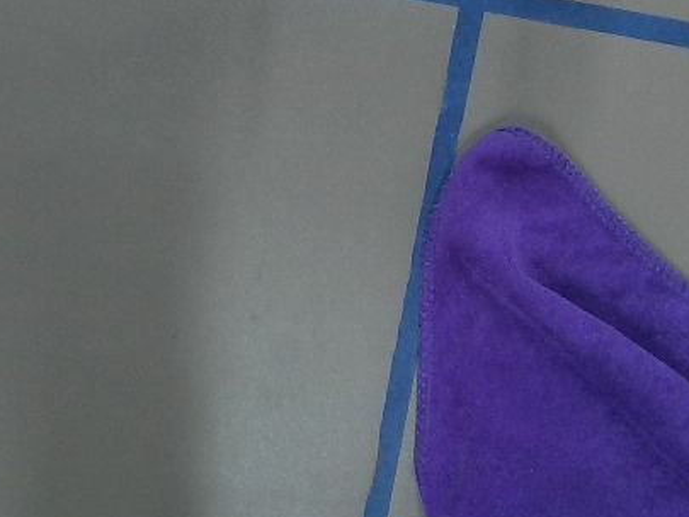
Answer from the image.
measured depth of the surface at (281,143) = 305 mm
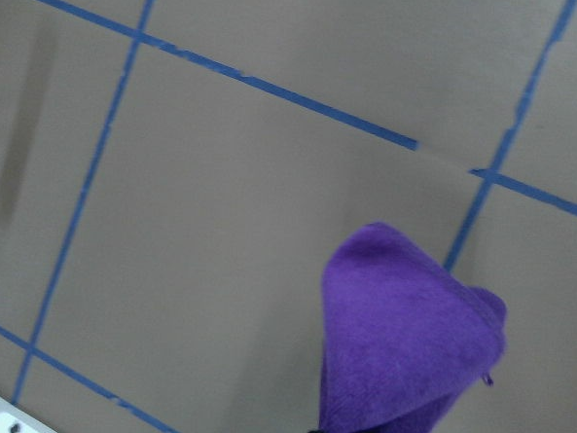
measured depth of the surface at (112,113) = 511 mm
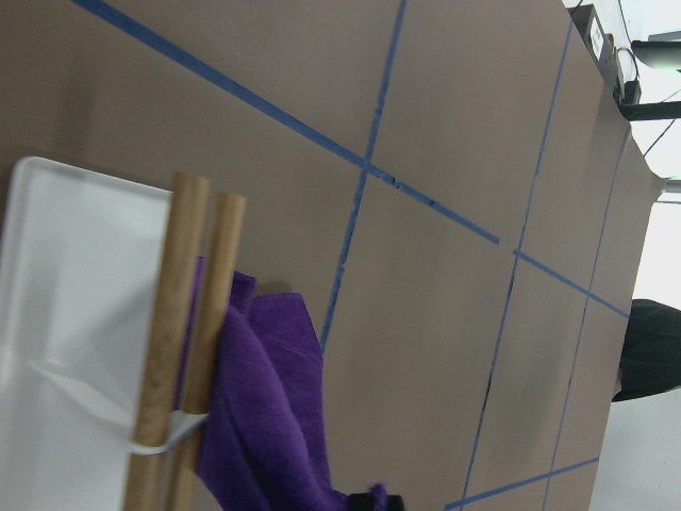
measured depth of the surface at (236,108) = 381 mm
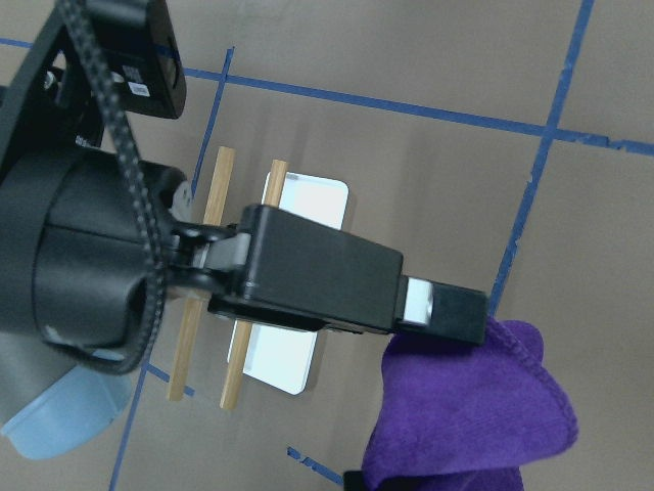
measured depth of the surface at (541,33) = 441 mm
